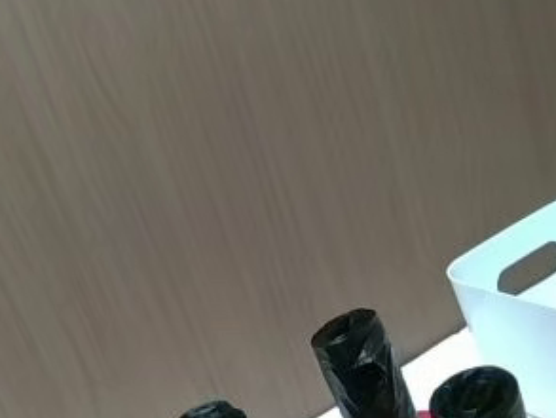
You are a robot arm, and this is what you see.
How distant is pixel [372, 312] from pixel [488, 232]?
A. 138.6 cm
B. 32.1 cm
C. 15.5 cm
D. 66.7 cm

B

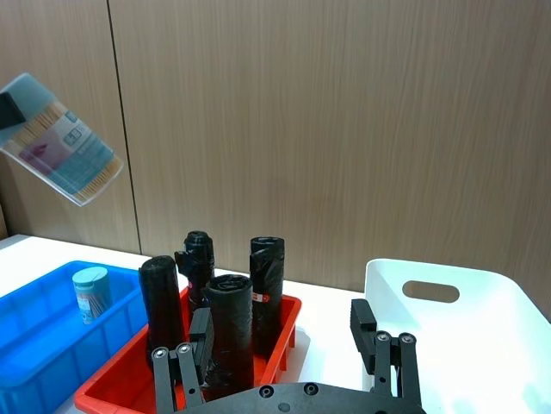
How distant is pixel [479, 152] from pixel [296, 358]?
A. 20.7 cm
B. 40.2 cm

B

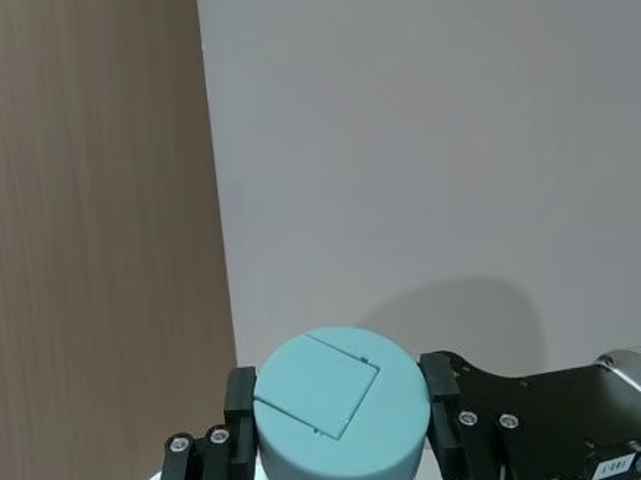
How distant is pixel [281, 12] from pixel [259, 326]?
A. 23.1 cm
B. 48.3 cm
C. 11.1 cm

B

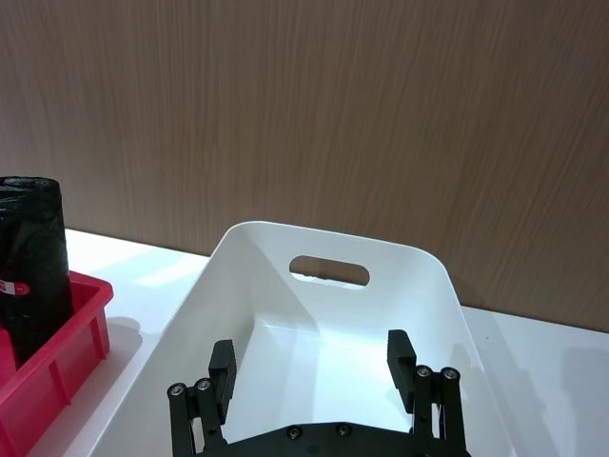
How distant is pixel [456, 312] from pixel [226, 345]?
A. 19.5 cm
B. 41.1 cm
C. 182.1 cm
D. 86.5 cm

A

